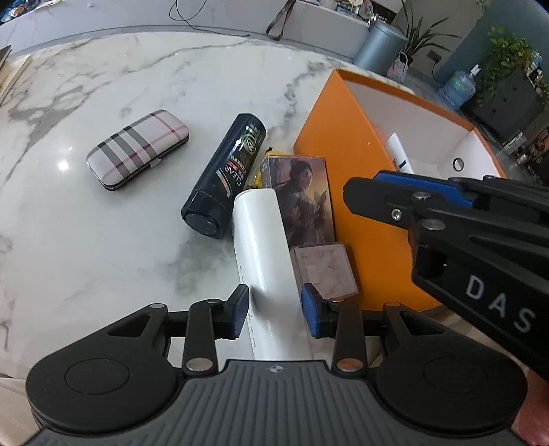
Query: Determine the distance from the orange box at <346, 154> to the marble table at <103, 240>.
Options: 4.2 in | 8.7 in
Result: 8.7 in
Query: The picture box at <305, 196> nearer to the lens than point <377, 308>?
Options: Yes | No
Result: No
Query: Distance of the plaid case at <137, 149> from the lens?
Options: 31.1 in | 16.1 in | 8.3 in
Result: 8.3 in
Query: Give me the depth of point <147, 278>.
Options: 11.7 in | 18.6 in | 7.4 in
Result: 7.4 in
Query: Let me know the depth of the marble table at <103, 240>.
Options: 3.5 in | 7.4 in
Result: 7.4 in
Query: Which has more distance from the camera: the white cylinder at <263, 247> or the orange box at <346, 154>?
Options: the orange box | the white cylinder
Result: the orange box
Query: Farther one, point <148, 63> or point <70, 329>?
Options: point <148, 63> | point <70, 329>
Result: point <148, 63>
